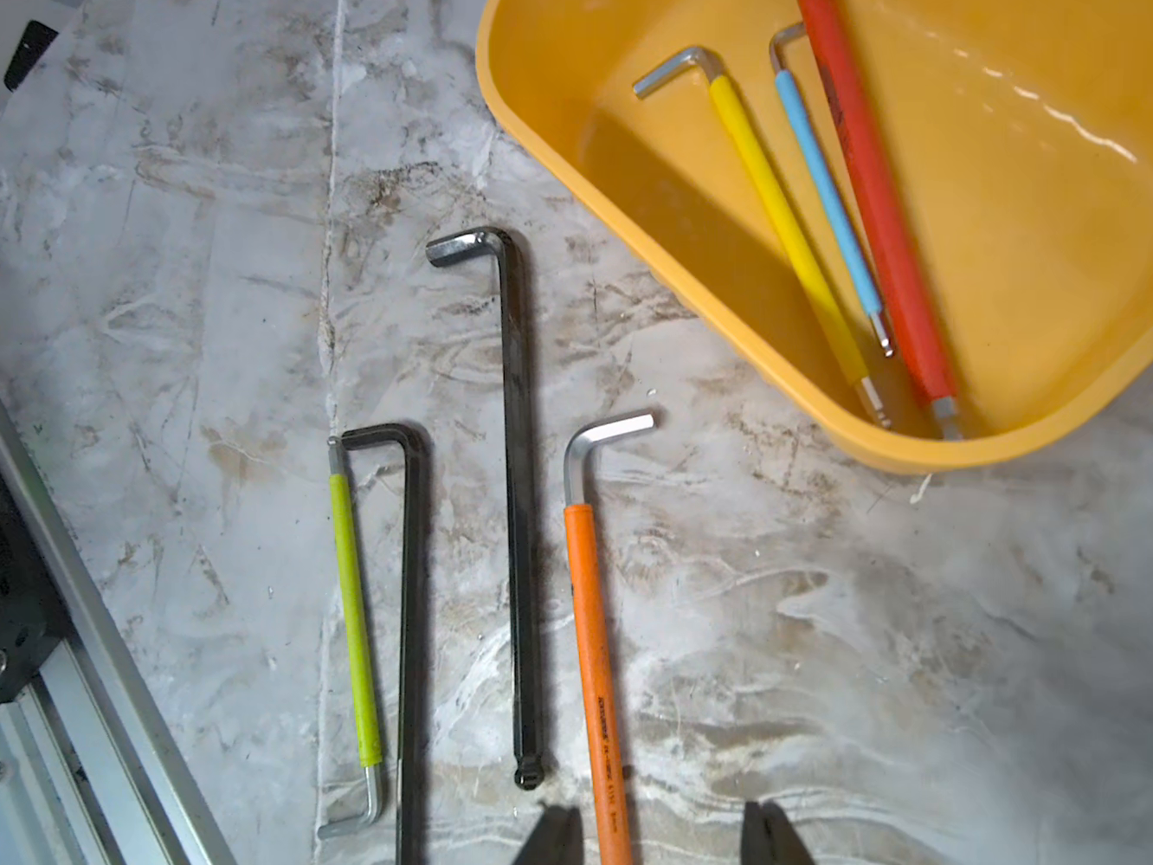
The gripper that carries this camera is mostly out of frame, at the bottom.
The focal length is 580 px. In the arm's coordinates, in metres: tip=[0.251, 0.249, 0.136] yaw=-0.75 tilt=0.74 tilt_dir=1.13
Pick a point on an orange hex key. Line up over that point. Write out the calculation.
Orange hex key: pixel (598, 660)
Spot straight below the gripper: (759, 736)
Gap right in the image ≈ -0.059 m
Gap up in the image ≈ 0.025 m
Image right, in the arm's axes = (cos(yaw), sin(yaw)) = (cos(-0.75), sin(-0.75)) = (0.732, -0.682)
Image up, in the arm's axes = (-sin(yaw), cos(yaw)) = (0.682, 0.732)
Move = gap right * image right + gap up * image up = -0.059 * (0.732, -0.682) + 0.025 * (0.682, 0.732) = (-0.026, 0.059) m
Target = tip + move = (0.251, 0.249) + (-0.026, 0.059) = (0.225, 0.308) m
Length of the move = sqrt((-0.026)^2 + 0.059^2) = 0.064 m
Lined up before moving (within 0.02 m)? 0.064 >= 0.02, so no
